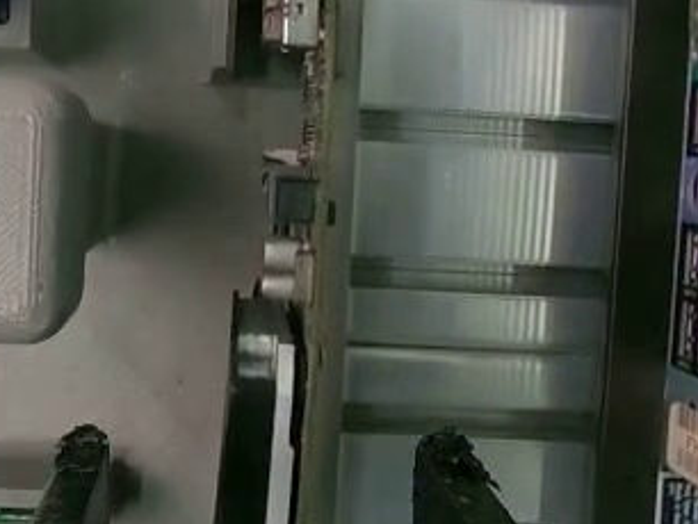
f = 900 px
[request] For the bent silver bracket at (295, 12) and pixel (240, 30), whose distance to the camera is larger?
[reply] pixel (240, 30)
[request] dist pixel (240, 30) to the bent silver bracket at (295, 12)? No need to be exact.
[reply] About 5 cm, straight-line.
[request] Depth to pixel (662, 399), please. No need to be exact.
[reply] It's roughly 25 cm from the lens.
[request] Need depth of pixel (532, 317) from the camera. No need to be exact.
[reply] Depth: 26 cm.
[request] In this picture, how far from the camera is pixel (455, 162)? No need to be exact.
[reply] That's 25 cm.
